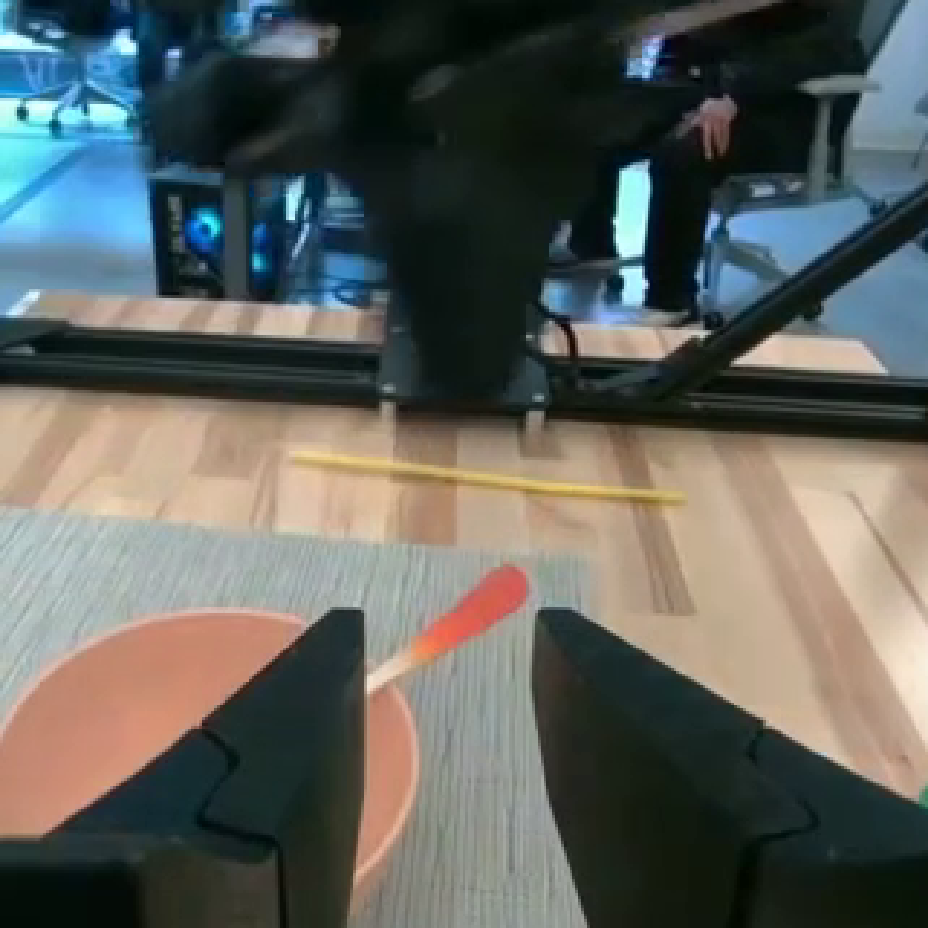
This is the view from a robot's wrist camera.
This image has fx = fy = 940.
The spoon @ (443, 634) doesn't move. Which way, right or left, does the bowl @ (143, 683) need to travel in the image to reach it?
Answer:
right
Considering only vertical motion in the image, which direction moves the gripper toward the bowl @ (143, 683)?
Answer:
down
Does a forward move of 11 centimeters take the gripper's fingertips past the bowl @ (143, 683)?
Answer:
no
